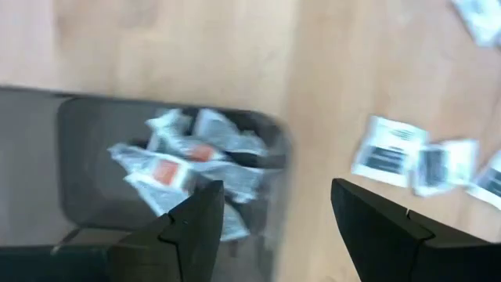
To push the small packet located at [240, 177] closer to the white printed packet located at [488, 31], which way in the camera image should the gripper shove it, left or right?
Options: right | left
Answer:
right
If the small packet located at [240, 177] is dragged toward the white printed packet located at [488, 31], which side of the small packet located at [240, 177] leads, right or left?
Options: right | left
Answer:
right
